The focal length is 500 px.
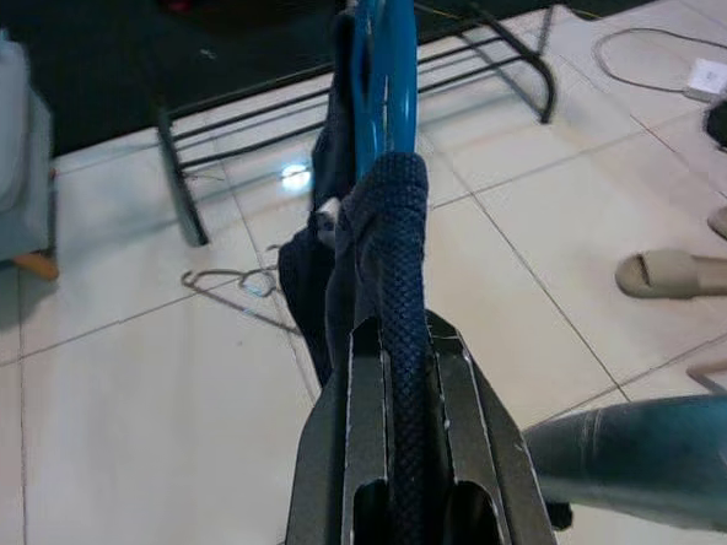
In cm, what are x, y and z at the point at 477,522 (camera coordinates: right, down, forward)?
(1.4, 3.2, 6.4)

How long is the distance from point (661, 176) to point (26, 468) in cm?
143.2

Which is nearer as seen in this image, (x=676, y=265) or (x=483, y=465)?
(x=483, y=465)

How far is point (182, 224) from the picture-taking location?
114.7 centimetres

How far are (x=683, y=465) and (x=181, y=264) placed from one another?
982 millimetres

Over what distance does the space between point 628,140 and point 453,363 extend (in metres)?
1.36

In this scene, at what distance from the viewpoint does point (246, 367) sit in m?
0.96

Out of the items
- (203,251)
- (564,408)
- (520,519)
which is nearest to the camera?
(520,519)

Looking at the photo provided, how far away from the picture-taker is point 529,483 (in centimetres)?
6.6

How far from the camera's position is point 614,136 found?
1.24 meters

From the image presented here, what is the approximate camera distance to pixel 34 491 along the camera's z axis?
33.12 inches

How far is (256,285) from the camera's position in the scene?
1066 millimetres

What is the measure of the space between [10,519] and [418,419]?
1.03m

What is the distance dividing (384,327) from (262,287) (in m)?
1.00

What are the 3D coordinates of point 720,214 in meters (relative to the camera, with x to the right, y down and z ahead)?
(0.773, -0.127, 1.080)

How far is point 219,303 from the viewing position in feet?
3.40

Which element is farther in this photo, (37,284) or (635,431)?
(37,284)

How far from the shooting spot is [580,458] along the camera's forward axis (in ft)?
1.32

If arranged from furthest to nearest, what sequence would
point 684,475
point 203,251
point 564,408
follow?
point 203,251
point 564,408
point 684,475

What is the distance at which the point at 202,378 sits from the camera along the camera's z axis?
94.6 centimetres

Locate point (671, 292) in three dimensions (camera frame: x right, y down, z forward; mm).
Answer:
(607, 40, 984)

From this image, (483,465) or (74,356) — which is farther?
(74,356)

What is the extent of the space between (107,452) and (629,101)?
1455mm
